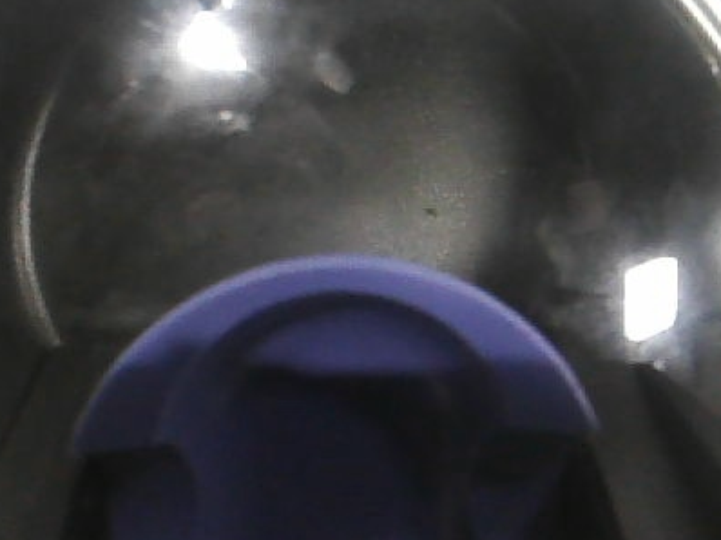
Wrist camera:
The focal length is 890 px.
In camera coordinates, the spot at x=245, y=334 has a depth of 9.2 cm.
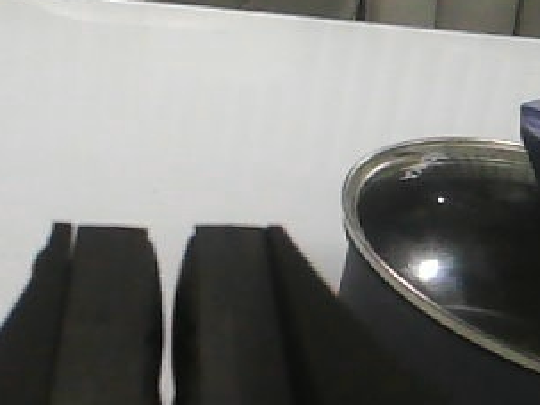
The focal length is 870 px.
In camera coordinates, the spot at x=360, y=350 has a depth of 9.2 cm.
